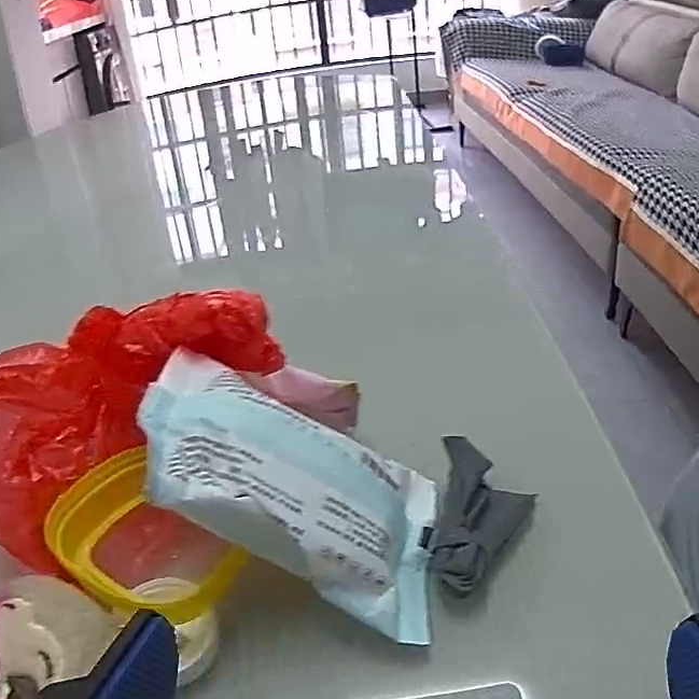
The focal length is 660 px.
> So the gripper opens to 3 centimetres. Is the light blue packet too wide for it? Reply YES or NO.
YES
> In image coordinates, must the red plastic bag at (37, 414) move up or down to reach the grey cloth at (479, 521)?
down
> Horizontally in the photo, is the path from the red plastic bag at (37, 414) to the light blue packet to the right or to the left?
right
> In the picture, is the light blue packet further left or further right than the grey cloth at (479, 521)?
left
